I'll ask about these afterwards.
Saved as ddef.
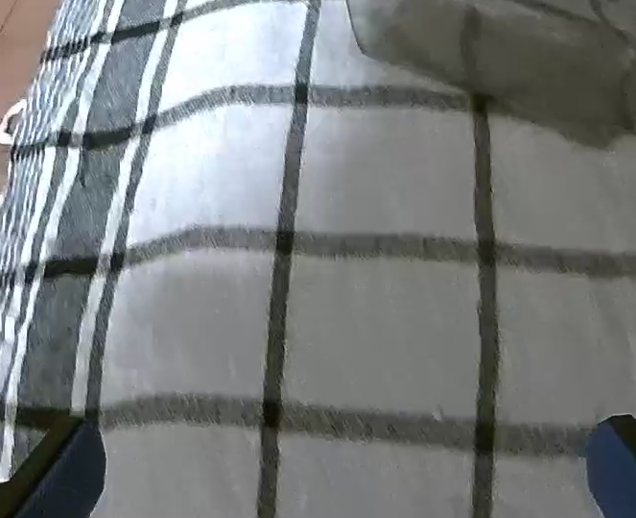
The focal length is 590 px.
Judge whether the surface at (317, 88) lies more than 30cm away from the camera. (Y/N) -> N
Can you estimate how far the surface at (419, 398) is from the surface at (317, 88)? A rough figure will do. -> 11cm
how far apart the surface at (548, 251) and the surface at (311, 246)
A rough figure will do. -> 7cm
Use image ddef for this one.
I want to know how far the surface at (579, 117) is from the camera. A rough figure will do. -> 17cm
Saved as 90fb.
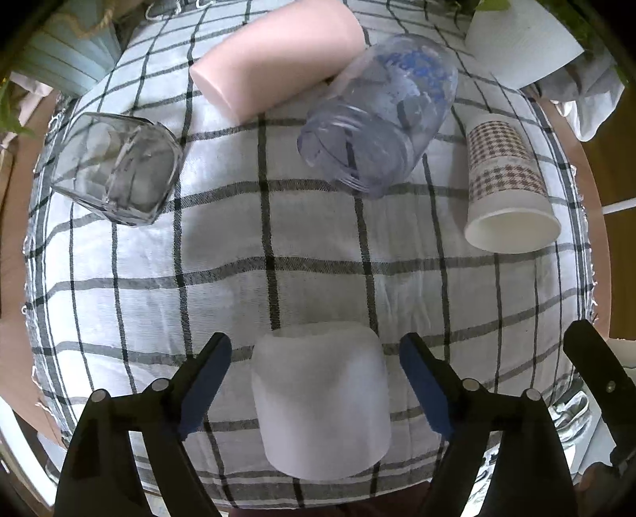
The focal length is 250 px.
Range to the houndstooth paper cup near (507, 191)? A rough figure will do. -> 10cm
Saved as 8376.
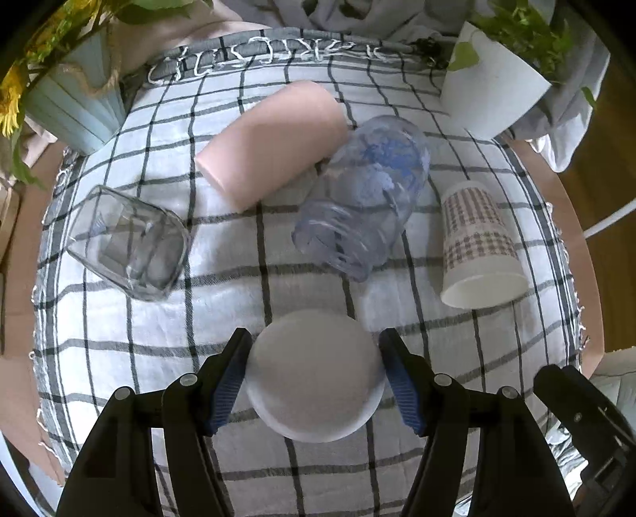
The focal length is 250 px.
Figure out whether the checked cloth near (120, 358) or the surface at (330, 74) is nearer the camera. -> the checked cloth near (120, 358)
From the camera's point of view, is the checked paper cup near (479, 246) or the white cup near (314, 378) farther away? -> the checked paper cup
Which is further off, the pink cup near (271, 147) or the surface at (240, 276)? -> the surface at (240, 276)
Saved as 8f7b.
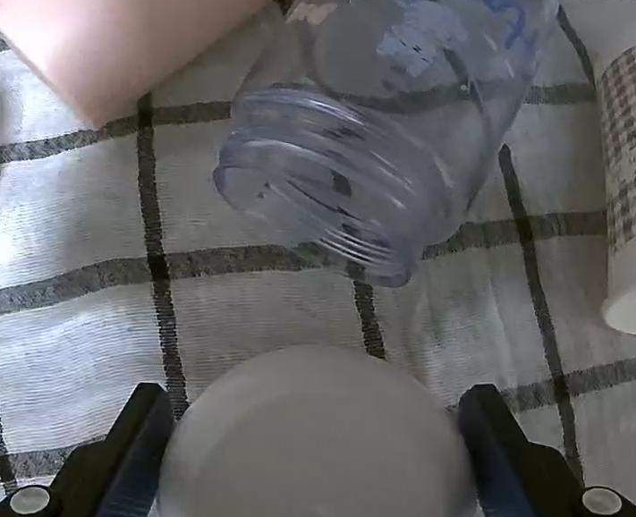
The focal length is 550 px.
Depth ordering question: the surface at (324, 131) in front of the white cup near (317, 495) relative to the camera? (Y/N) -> N
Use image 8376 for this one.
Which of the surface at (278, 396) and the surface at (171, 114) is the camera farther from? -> the surface at (171, 114)
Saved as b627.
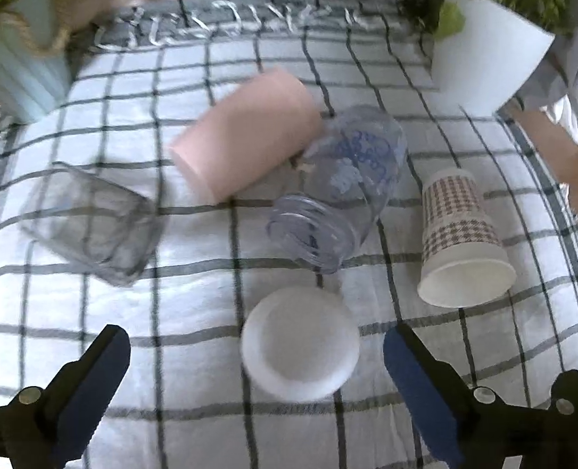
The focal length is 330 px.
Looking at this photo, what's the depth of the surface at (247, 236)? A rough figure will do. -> 25cm
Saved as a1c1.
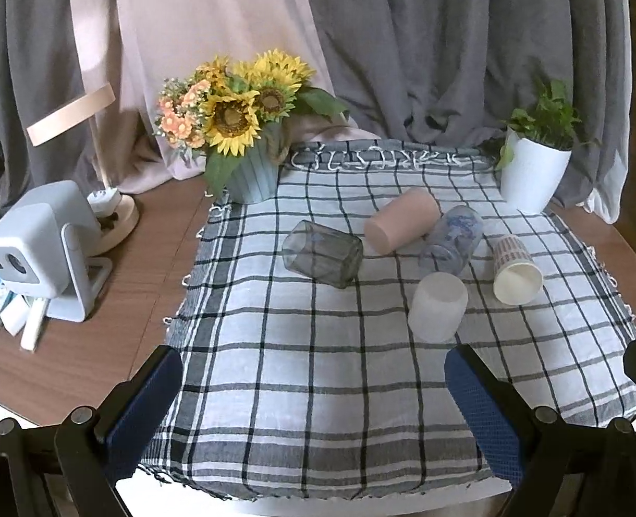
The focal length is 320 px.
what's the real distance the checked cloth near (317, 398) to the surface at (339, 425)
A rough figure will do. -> 4cm
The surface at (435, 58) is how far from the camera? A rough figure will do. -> 52cm
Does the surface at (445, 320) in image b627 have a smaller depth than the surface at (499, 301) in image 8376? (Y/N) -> N
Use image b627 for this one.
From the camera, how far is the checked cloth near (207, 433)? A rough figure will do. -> 18cm
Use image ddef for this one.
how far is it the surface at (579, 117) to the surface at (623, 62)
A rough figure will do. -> 4cm
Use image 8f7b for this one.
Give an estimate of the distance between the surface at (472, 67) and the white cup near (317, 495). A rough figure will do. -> 9cm
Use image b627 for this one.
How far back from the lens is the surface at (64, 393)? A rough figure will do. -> 6cm
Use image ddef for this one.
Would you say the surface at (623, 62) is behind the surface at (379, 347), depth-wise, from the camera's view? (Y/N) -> N
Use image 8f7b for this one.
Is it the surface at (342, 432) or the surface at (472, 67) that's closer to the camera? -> the surface at (342, 432)
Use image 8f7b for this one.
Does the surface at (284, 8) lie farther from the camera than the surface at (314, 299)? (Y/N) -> Y
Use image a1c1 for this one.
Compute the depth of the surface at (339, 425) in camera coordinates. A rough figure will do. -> 30cm
